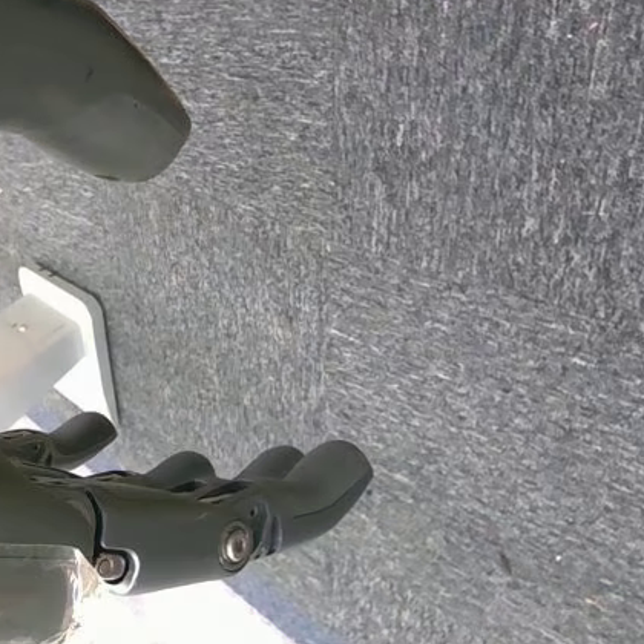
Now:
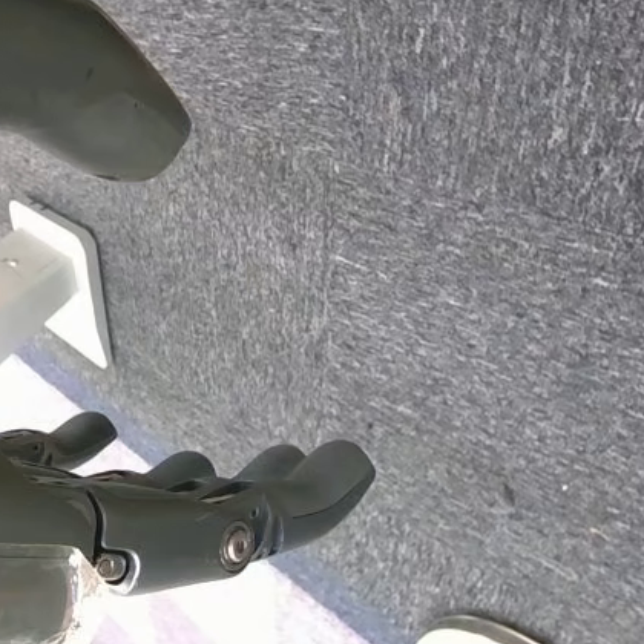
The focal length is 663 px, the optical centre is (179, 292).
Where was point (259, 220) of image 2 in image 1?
[257, 293]
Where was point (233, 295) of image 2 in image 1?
[234, 362]
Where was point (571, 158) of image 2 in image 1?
[543, 246]
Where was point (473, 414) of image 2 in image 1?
[466, 484]
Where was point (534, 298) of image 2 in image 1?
[518, 374]
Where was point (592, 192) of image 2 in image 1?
[565, 278]
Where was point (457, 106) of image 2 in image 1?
[437, 195]
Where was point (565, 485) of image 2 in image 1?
[558, 555]
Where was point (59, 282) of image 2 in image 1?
[66, 347]
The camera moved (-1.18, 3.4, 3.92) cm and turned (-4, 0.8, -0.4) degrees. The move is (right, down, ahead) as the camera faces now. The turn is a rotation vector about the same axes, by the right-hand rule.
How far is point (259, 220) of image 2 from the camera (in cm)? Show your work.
Match in image 1: (257, 293)
Lens distortion: small
With the camera's turn undone = (257, 293) rotated by (4, -0.8, 0.4) degrees = (248, 247)
Shift in y = 247 − 220 = 27 px
Pixels from centre = 247 − 292 = -45 px
Depth = (focal length × move down − pixels from centre × move ahead) ÷ shift = (663 × 3.4 − (-45) × 3.92) ÷ 27 = (2254.2 − (-176.4)) ÷ 27 = 2430.6 ÷ 27 = 90.0 cm
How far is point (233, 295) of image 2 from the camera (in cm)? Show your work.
Match in image 1: (234, 362)
Lens distortion: small
With the camera's turn undone = (234, 362) rotated by (4, -0.8, 0.4) degrees = (224, 316)
Shift in y = 316 − 295 = 21 px
Pixels from centre = 316 − 292 = 24 px
Depth = (focal length × move down − pixels from centre × move ahead) ÷ shift = (663 × 3.4 − 24 × 3.92) ÷ 21 = (2254.2 − 94.08) ÷ 21 = 2160.12 ÷ 21 = 102.9 cm
